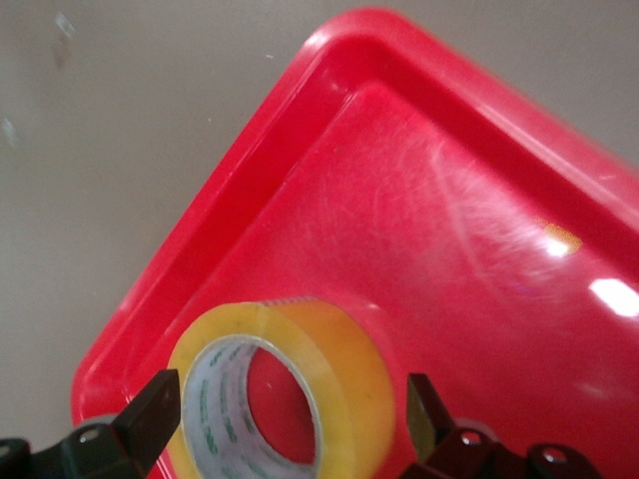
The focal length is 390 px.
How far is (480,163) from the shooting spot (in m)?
0.18

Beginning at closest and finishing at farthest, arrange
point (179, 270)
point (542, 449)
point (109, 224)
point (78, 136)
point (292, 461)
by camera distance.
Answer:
1. point (542, 449)
2. point (292, 461)
3. point (179, 270)
4. point (109, 224)
5. point (78, 136)

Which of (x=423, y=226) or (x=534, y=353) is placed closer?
(x=534, y=353)

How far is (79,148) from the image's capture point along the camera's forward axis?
346mm

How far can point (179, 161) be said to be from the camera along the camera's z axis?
0.929ft

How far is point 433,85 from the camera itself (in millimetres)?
168

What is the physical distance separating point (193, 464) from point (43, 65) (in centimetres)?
40.5

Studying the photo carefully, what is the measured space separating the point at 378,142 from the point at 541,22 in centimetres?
9.0

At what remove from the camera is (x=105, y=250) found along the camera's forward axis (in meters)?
0.32

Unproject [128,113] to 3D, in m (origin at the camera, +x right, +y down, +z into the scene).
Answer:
(-0.159, -0.105, 0.315)

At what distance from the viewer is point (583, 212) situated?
0.484ft

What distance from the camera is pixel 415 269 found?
7.66 inches

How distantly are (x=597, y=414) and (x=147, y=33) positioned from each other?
0.38 metres

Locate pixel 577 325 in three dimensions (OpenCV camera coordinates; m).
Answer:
(0.107, 0.035, 0.160)

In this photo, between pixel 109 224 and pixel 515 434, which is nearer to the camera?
pixel 515 434

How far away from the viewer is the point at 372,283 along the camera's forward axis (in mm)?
206

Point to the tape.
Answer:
(339, 349)

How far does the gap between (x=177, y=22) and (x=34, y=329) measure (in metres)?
0.31
